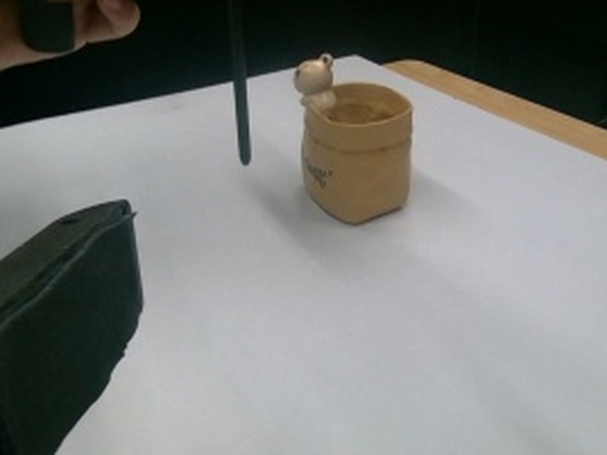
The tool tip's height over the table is 138 mm.
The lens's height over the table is 200 mm.
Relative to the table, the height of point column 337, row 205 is 15 mm.
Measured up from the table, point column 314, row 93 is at 84 mm.
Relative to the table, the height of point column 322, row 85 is 89 mm.
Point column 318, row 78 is 94 mm above the table.
